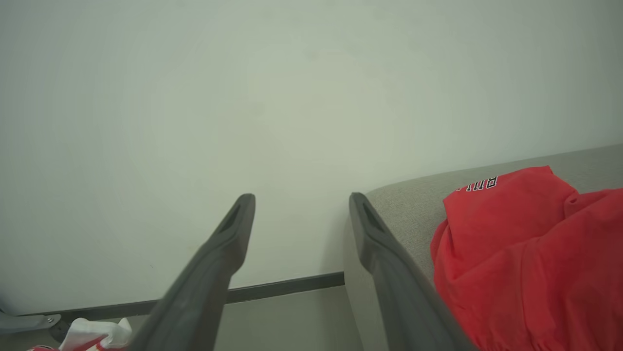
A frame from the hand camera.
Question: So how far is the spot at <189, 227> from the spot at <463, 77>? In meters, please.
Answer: About 0.679 m

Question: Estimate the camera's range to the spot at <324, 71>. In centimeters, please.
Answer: About 44.4 cm

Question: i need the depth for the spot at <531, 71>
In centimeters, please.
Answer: About 44.4 cm

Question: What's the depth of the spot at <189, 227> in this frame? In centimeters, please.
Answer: About 57.6 cm

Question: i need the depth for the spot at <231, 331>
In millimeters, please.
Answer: About 610 mm

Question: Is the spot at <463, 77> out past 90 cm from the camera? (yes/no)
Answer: No

